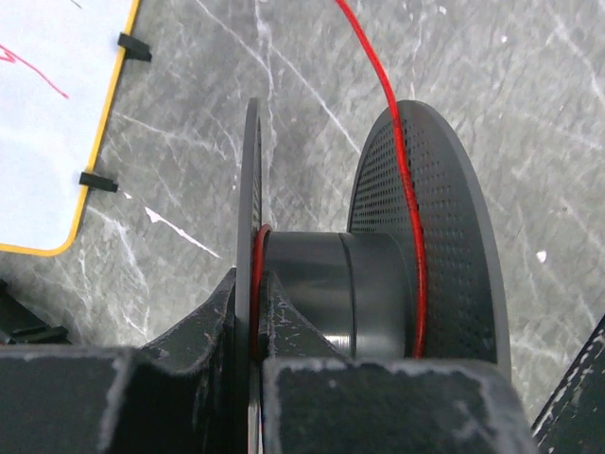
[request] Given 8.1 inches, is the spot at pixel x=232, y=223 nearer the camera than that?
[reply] no
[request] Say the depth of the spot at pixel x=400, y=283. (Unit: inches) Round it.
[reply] 6 inches
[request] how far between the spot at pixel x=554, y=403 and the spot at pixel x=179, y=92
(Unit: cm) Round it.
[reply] 48 centimetres
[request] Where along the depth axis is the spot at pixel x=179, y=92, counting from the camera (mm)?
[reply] 436 millimetres
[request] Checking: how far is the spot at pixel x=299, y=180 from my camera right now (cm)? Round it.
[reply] 42 centimetres
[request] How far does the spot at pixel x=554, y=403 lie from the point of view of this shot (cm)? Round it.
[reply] 39 centimetres
